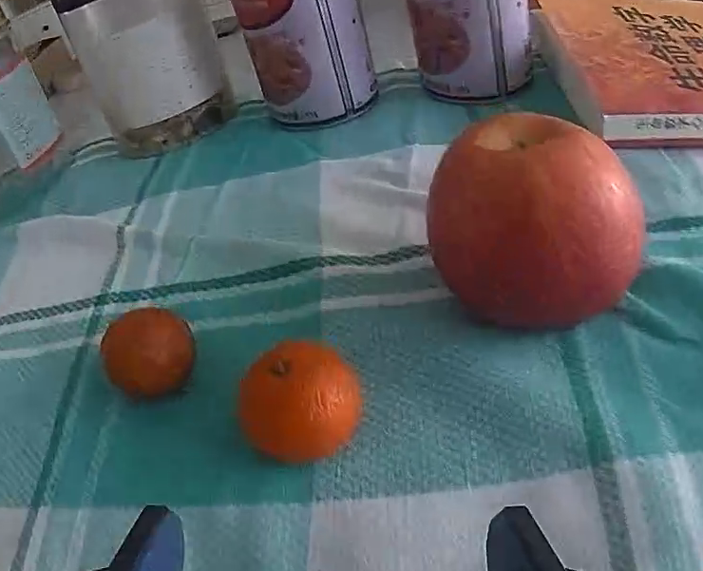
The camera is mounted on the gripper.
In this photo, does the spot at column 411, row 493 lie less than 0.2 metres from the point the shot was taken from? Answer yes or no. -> Yes
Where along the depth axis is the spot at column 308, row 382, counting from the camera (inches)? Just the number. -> 5.9
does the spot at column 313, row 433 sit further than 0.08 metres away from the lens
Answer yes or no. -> Yes
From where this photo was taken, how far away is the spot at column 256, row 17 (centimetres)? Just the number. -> 26.7
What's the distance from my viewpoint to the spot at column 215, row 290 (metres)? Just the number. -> 0.222
